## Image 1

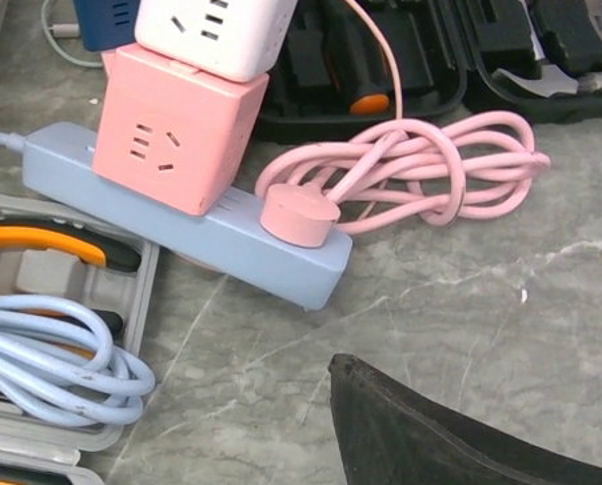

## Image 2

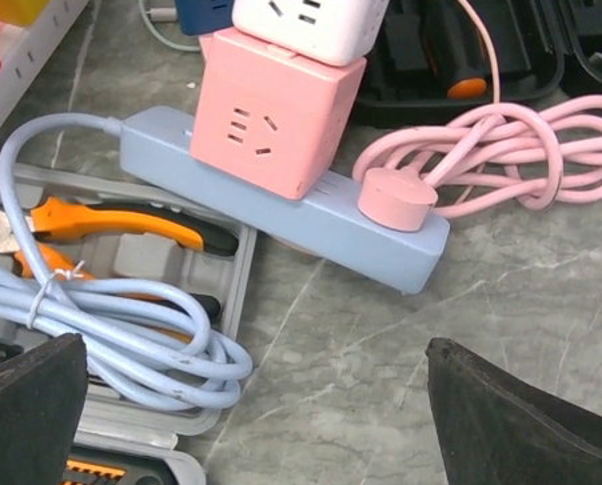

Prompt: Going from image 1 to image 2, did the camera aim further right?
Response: No.

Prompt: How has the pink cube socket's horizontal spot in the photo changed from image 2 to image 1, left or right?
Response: Left.

